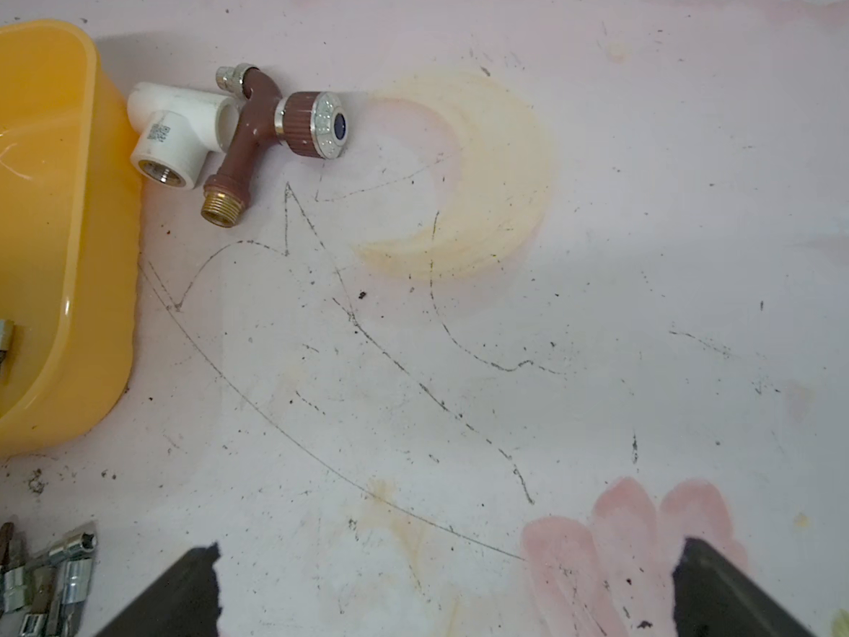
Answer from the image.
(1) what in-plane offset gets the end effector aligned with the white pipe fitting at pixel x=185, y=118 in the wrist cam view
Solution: 16.2 cm left and 4.3 cm up
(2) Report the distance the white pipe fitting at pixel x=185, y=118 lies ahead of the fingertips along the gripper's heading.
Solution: 25.3 cm
